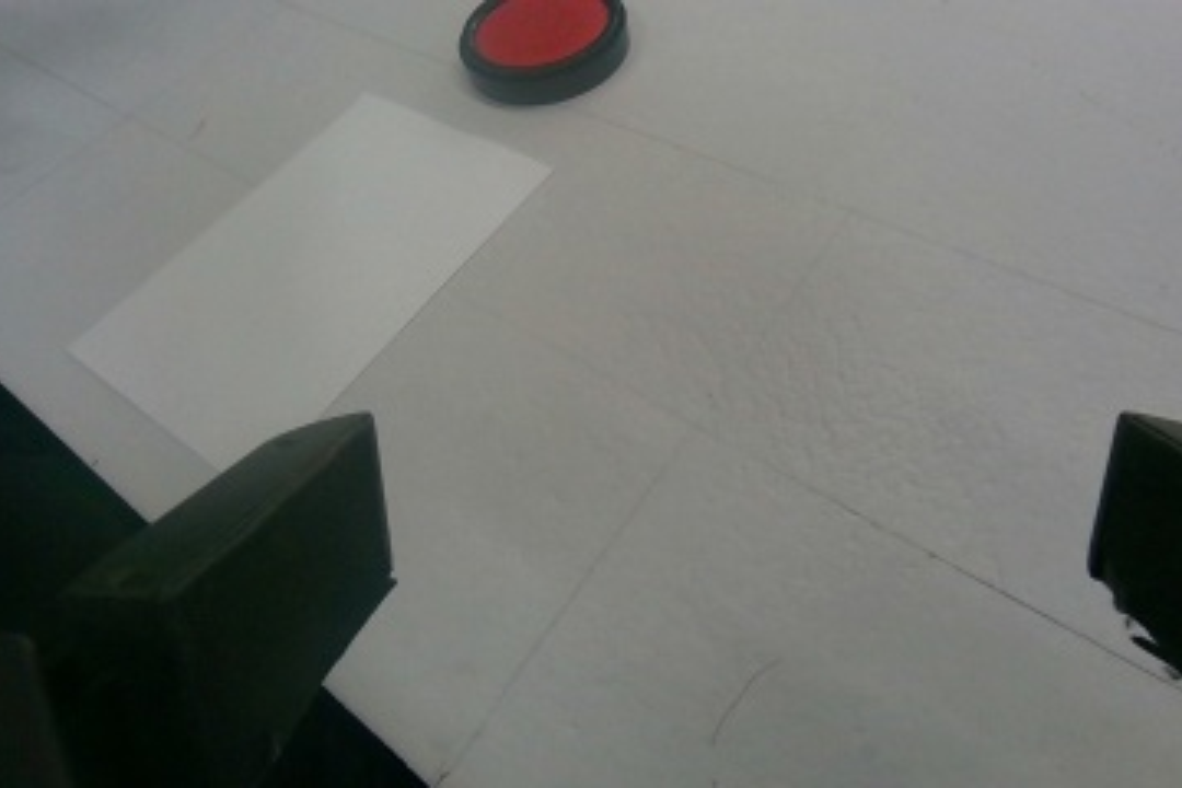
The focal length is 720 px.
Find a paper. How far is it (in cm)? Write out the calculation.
Location: (313, 274)
Opposite edges: (151, 417), (479, 139)
Apparent span = √((479 − 151)² + (417 − 139)²) = 430 px
Physical span ≈ 14.8 cm
Depth = focal length × physical span / apparent span = 720 × 14.8 / 430 = 24.8 cm
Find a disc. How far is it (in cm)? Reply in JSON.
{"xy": [543, 41], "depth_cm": 28.2}
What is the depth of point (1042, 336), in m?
0.200
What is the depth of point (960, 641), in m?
0.162
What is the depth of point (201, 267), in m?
0.258
